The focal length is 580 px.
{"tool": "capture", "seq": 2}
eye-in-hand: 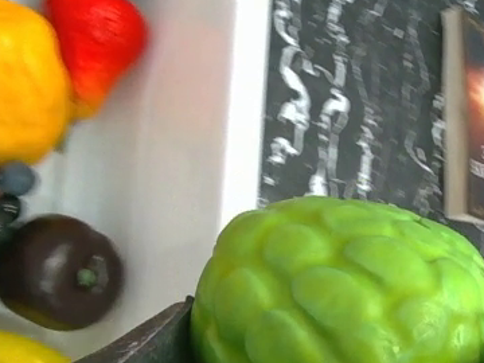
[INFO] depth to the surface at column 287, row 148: 18 inches.
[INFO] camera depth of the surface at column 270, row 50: 18 inches.
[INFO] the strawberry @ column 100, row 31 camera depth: 14 inches.
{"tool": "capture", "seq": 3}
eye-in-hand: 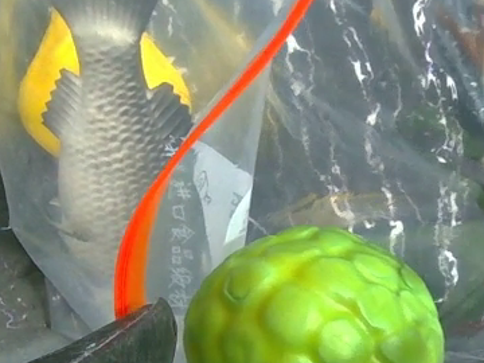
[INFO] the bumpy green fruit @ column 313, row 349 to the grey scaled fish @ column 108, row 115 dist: 6 inches.
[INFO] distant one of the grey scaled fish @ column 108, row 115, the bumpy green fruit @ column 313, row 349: The grey scaled fish.
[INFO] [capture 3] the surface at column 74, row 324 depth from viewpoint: 13 inches.
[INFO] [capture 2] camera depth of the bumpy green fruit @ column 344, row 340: 4 inches.
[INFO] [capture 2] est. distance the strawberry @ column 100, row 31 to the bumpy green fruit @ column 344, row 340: 11 inches.
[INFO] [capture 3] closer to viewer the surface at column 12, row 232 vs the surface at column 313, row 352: The surface at column 313, row 352.
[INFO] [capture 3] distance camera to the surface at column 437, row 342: 5 inches.
